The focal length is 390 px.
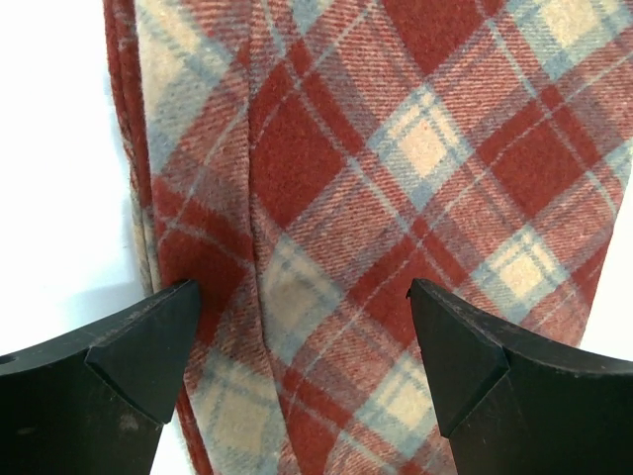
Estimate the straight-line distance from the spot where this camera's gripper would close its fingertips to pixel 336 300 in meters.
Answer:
0.032

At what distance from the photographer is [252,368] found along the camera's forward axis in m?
0.164

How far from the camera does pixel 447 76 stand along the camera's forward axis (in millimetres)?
165

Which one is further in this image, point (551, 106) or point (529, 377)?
point (551, 106)

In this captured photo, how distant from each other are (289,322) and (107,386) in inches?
3.54

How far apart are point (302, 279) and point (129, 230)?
7.0 centimetres

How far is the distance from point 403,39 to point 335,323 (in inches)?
4.89

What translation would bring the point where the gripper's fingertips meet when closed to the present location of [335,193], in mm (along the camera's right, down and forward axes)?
(13, -37, 10)

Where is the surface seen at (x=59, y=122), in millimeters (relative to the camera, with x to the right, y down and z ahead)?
(-85, -40, 126)

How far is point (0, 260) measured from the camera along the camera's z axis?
0.126m

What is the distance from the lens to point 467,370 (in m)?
0.093

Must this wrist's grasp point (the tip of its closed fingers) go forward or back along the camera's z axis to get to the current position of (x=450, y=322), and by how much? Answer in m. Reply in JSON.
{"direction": "back", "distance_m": 0.045}

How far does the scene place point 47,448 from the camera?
68 millimetres

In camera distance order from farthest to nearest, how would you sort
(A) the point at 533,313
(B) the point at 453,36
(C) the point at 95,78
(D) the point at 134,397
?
(A) the point at 533,313 > (B) the point at 453,36 > (C) the point at 95,78 > (D) the point at 134,397

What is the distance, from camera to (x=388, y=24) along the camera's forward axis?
0.151 m

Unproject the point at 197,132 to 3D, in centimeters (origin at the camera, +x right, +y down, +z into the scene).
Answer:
(-4.1, -3.7, 13.0)

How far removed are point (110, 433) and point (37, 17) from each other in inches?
4.86

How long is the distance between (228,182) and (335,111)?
0.167 feet

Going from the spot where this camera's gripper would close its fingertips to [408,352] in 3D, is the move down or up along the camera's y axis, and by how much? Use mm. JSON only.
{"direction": "down", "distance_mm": 39}

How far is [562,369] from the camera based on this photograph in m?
0.061

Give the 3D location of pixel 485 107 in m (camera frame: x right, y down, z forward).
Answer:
(0.076, -0.062, 0.176)

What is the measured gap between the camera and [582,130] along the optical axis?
0.625 feet

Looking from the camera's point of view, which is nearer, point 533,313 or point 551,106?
point 551,106

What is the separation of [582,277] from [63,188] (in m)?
0.251

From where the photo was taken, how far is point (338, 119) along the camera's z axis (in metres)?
0.153

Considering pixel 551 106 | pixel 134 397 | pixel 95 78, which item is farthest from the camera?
pixel 551 106
